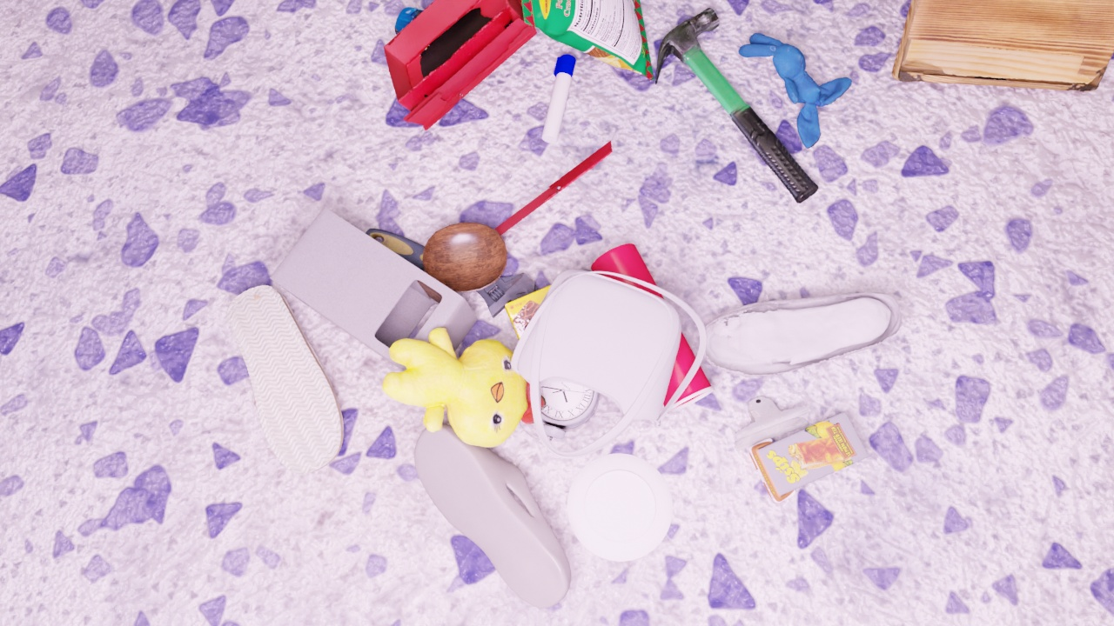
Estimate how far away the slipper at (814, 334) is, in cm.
102.9
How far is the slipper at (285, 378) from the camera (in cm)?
106.9
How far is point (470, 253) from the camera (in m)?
1.072
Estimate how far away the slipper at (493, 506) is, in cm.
99.9
